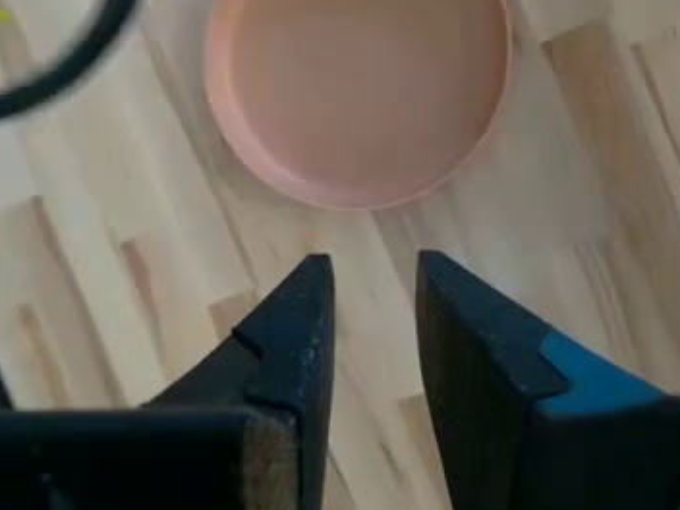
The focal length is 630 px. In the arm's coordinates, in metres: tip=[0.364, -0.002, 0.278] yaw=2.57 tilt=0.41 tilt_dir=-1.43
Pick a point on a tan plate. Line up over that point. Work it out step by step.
Tan plate: at (358, 39)
Spot straight below the gripper: (463, 180)
Offset right in the image ≈ -0.065 m
Offset up in the image ≈ 0.088 m
Image right, in the arm's axes = (cos(yaw), sin(yaw)) = (cos(2.57), sin(2.57)) = (-0.841, 0.541)
Image up, in the arm's axes = (-sin(yaw), cos(yaw)) = (-0.541, -0.841)
Move = offset right * image right + offset up * image up = -0.065 * (-0.841, 0.541) + 0.088 * (-0.541, -0.841) = (0.007, -0.109) m
Goal = tip + move = (0.364, -0.002) + (0.007, -0.109) = (0.371, -0.111) m
Distance to move = sqrt(0.007^2 + (-0.109)^2) = 0.109 m
Lined up already (within 0.02 m)? 0.109 >= 0.02, so no
